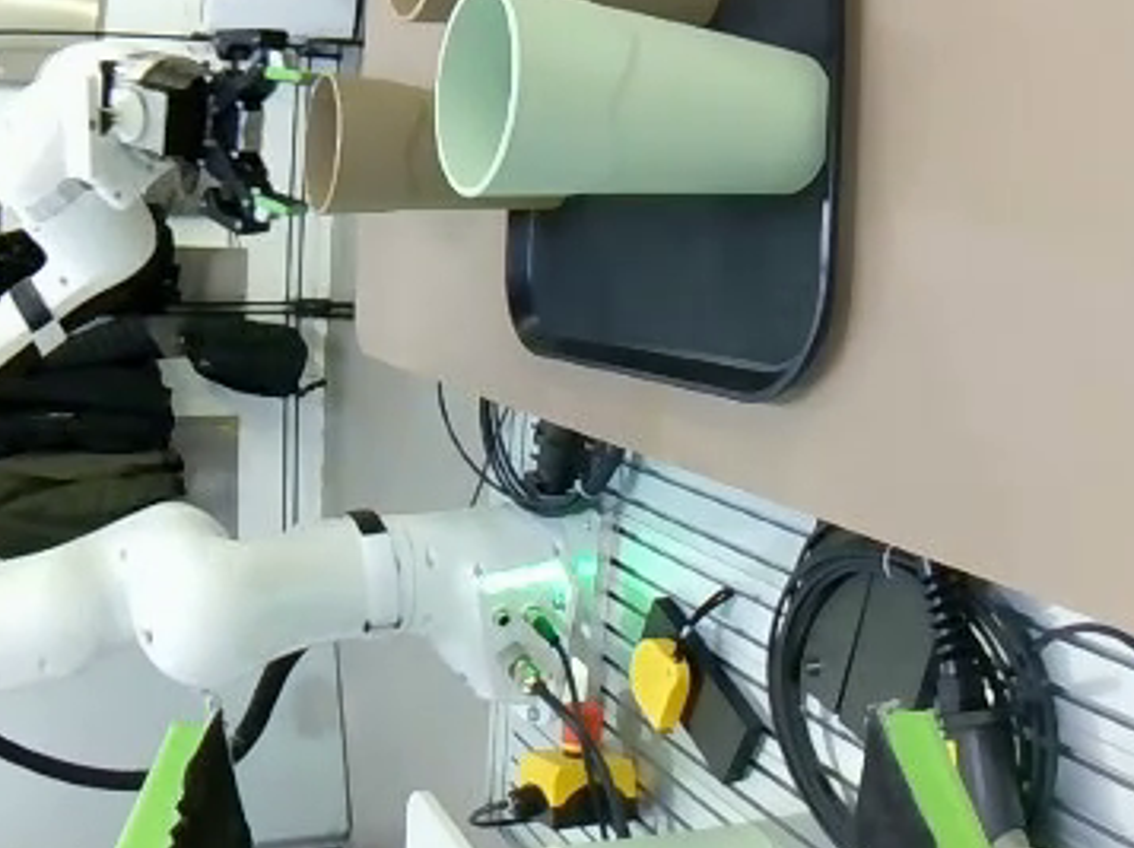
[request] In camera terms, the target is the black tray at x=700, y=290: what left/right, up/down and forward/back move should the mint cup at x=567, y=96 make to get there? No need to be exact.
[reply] right 76 mm, down 54 mm and forward 170 mm
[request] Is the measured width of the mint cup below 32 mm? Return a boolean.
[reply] false
